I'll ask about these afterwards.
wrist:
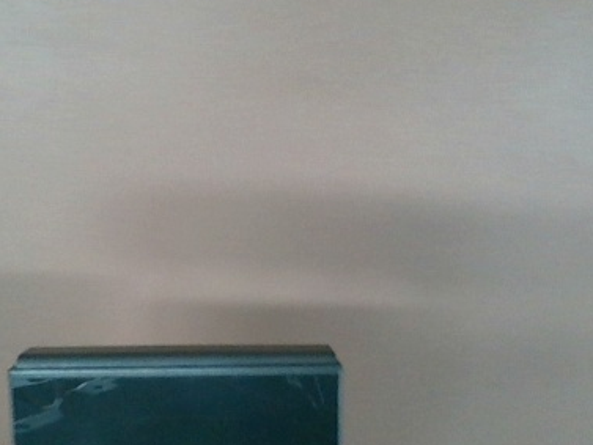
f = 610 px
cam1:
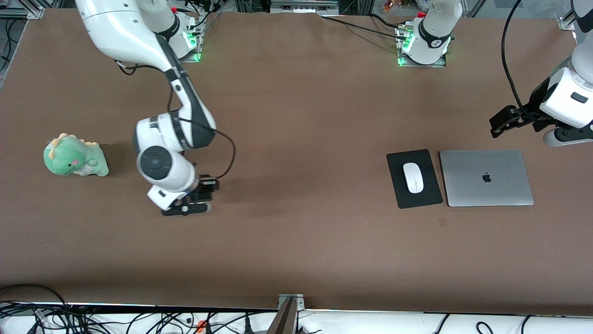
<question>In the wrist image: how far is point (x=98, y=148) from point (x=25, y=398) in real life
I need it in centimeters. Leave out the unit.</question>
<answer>12.7</answer>
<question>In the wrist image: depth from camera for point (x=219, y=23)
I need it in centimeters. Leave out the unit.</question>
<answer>23.2</answer>
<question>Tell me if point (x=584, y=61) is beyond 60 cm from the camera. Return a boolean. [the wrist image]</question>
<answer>false</answer>
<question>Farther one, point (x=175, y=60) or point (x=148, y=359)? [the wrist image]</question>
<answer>point (x=175, y=60)</answer>
